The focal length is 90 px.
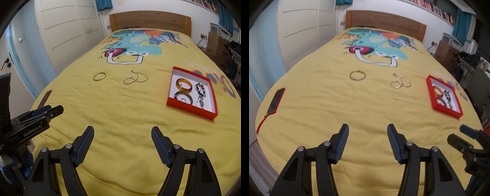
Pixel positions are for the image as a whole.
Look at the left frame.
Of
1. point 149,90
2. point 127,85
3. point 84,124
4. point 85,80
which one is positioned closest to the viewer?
point 84,124

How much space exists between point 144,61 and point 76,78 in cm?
41.6

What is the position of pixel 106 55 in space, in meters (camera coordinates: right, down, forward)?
(-0.130, -0.381, 0.660)

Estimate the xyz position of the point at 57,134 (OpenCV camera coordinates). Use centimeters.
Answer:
(-24.9, 12.1, 27.3)

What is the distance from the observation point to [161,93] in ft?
1.05

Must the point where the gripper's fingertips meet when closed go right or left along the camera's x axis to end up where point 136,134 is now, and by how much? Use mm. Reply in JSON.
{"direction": "right", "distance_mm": 36}

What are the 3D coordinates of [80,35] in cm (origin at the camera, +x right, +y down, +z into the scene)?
(-66.1, -106.2, 106.5)

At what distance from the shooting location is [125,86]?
37.1 cm

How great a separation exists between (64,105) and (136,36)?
124.1 centimetres

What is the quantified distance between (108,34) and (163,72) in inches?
75.34

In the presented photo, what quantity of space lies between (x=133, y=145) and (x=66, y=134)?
0.23 metres

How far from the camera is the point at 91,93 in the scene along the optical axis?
15.15 inches

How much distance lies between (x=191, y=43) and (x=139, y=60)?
3.499ft

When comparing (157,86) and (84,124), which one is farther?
(157,86)

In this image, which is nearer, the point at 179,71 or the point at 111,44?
the point at 179,71

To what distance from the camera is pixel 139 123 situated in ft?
0.86

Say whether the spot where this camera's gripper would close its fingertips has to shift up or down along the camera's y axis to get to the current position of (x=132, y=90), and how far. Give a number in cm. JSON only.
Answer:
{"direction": "up", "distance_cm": 8.4}

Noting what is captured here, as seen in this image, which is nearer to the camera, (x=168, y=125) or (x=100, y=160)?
(x=100, y=160)

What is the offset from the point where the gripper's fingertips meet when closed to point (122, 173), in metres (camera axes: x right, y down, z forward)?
(-0.001, 0.131, 0.046)

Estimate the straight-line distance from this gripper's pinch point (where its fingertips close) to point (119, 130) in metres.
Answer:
0.14

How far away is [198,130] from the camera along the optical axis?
0.658ft

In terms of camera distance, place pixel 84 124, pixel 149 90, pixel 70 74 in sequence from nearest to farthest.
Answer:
pixel 84 124
pixel 149 90
pixel 70 74

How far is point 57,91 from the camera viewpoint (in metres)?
0.48

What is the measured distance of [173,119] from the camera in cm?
24.6

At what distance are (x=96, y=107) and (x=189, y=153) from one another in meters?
0.32

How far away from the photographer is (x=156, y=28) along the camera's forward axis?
1.20 metres

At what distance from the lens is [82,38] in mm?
1129
